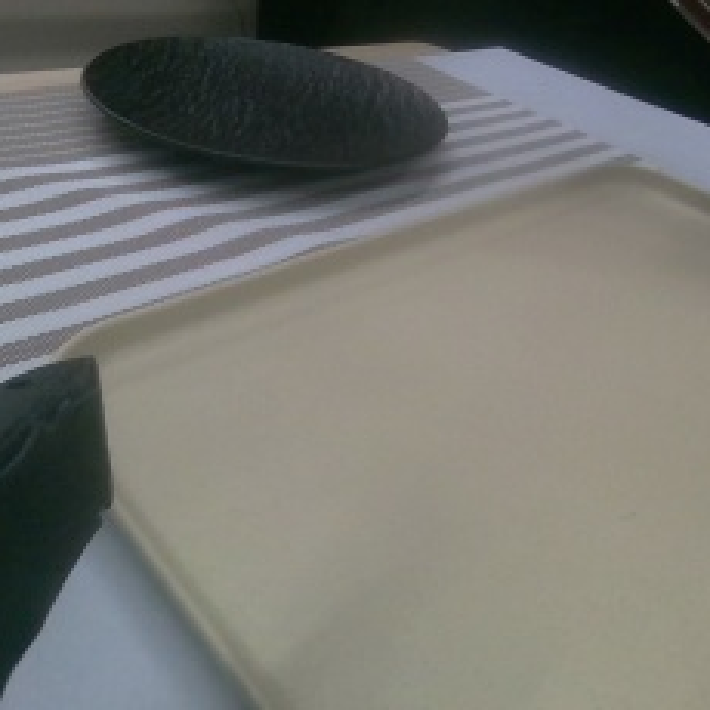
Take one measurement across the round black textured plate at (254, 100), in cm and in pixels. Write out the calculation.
True size ≈ 20.4 cm
Opposite edges: (83, 75), (447, 131)
Size in pixels = sqrt((447 - 83)^2 + (131 - 75)^2) = 368 px
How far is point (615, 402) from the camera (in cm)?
24.2
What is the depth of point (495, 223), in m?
0.340
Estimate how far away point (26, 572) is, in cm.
7.4
